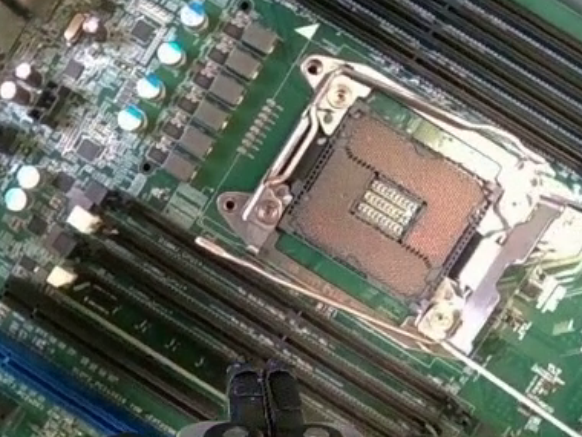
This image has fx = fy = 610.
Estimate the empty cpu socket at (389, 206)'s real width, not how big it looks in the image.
5.8 centimetres
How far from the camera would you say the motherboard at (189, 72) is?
21.4 centimetres
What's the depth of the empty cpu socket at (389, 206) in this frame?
21.1 centimetres
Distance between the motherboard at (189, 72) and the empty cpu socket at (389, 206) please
8.5 centimetres
